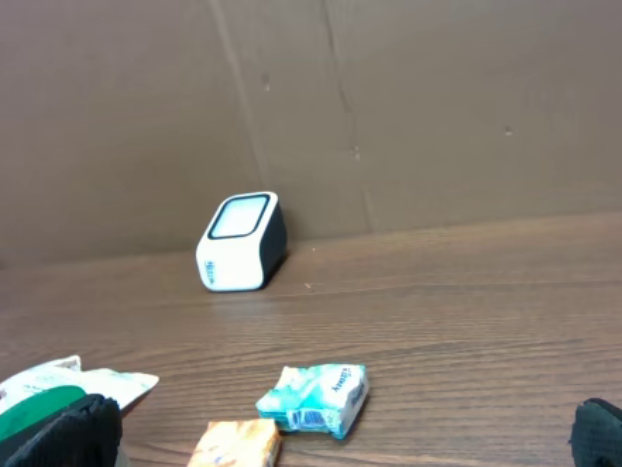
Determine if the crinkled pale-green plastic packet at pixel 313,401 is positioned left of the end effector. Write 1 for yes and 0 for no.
1
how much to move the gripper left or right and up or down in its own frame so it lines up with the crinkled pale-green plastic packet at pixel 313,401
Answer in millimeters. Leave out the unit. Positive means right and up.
(-31, -161)
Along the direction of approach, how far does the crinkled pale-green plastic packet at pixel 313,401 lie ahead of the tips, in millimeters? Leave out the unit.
180
